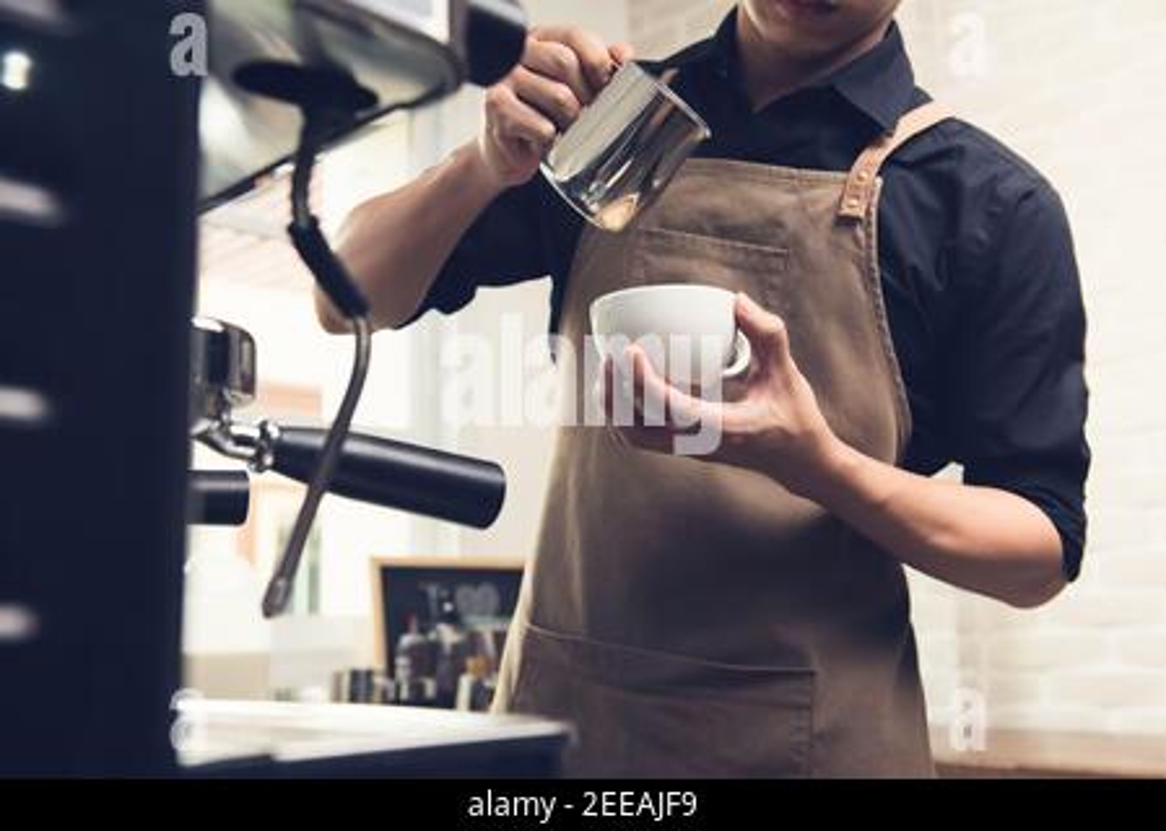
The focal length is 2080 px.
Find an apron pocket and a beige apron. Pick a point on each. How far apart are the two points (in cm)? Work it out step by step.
Apron pocket: at (666, 710), depth ≈ 163.8 cm
Beige apron: at (731, 546), depth ≈ 167.2 cm
Offset across the image ≈ 13.7 cm
Depth offset = 167.2 − 163.8 = 3.4 cm
Total distance = √(offset across the image² + depth offset²) = √(13.7² + 3.4²) = 14.1 cm
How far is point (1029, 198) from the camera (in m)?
1.701
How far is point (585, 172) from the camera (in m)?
1.596
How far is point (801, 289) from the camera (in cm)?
175.8
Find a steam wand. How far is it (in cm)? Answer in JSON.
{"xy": [325, 266], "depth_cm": 114.4}
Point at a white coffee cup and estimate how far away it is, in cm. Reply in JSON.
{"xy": [676, 331], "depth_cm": 146.2}
